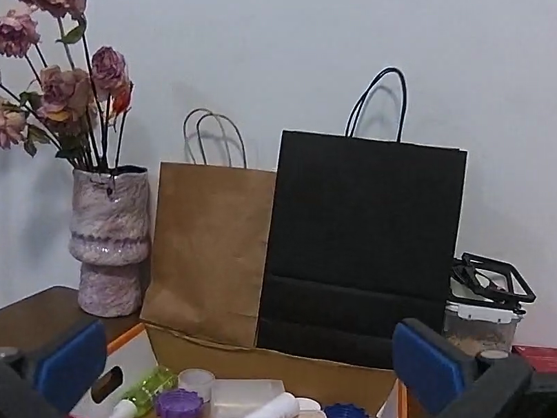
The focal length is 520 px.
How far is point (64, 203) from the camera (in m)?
0.938
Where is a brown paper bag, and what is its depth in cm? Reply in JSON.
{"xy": [214, 212], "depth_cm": 77.6}
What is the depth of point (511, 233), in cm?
69.7
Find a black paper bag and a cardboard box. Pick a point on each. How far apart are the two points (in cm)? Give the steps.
Black paper bag: pixel (367, 215), depth ~ 65.7 cm
Cardboard box: pixel (145, 345), depth ~ 61.6 cm
Gap across the image ~ 32.6 cm
Depth gap = 65.7 - 61.6 = 4.1 cm
Distance = sqrt(gap across the image**2 + depth gap**2) = sqrt(32.6**2 + 4.1**2) = 32.9 cm
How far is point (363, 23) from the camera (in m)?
0.725
